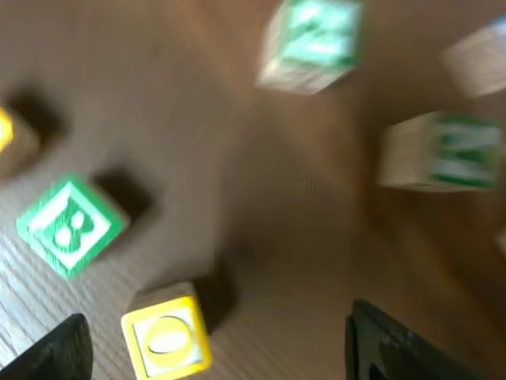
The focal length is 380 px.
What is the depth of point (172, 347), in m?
0.147
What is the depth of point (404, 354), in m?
0.068
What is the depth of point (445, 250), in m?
0.191
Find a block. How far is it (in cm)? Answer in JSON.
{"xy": [163, 325], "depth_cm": 14.6}
